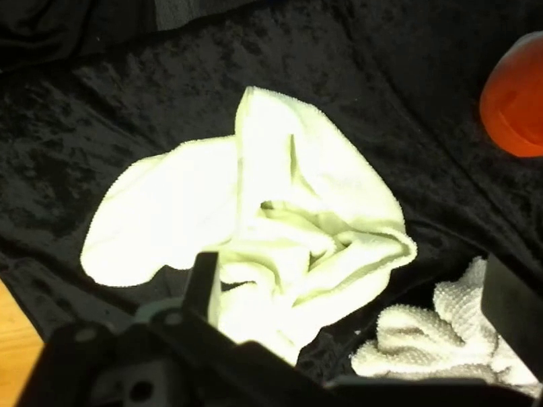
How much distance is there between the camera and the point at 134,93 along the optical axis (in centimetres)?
39.3

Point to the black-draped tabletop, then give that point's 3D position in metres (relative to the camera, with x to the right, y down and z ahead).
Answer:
(420, 94), at (0.107, -0.079, 0.359)

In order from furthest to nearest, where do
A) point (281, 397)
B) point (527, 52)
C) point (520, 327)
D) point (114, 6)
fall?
point (114, 6) → point (527, 52) → point (520, 327) → point (281, 397)

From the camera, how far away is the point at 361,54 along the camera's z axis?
1.162 ft

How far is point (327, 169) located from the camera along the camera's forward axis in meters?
0.364

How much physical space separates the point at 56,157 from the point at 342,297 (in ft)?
0.894

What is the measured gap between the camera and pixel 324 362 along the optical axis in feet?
1.520

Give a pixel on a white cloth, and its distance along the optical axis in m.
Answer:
(440,338), 0.365 m

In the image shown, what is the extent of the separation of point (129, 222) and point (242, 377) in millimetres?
345

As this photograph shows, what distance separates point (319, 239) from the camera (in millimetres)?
369

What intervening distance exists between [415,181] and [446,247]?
0.063 m

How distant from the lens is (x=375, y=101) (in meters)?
0.364

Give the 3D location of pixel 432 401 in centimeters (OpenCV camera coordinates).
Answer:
(2.9, 3.6, 9.1)

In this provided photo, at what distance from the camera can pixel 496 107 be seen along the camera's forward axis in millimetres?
311

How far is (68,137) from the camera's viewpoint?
41.8 centimetres

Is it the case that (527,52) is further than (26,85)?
No

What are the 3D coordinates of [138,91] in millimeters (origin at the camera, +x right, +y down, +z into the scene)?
(-107, -90, 393)

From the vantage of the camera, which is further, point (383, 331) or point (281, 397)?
point (383, 331)

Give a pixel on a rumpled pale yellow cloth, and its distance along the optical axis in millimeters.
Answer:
(258,224), 372 millimeters

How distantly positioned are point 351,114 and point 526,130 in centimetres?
11.9
